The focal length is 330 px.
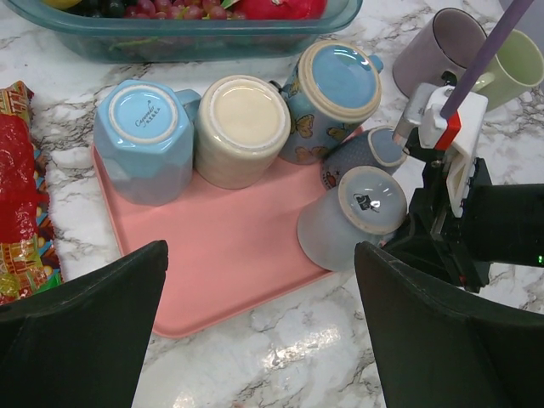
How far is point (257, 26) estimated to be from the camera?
322mm

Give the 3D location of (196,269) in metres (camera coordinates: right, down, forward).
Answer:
(-0.077, 0.061, 0.331)

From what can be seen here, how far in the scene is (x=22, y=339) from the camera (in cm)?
6.5

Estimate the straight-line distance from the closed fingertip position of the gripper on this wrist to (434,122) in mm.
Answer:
125

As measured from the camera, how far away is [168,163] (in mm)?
255

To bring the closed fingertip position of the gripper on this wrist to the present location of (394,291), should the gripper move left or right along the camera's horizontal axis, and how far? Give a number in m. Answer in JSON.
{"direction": "right", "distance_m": 0.043}

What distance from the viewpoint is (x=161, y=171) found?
0.848ft

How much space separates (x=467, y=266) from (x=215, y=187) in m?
0.243

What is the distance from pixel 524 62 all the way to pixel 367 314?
0.513 m

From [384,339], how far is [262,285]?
243 mm

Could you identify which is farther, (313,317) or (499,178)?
(499,178)

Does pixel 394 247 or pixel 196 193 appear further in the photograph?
pixel 196 193

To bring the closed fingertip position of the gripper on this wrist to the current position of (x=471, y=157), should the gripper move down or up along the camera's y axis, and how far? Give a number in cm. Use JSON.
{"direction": "up", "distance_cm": 4.9}

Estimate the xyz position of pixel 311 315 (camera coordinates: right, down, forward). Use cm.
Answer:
(4.0, 11.5, 35.7)

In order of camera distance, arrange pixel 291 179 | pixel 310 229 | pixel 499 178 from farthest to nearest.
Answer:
pixel 499 178
pixel 291 179
pixel 310 229

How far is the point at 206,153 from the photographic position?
301 mm

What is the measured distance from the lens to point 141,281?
4.79 inches

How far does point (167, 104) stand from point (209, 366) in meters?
0.239

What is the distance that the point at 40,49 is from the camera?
0.339m

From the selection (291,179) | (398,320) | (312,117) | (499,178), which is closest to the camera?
(398,320)

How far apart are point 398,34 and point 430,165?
351 mm

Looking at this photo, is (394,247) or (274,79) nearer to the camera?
(394,247)

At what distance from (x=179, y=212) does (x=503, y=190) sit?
27.8 cm

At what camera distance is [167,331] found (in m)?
0.309

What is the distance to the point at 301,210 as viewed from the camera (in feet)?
1.246

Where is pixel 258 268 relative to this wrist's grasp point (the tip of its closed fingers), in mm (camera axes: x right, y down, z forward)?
(-10, 44, 201)

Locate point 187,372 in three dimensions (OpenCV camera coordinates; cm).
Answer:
(-8.1, 15.4, 30.9)
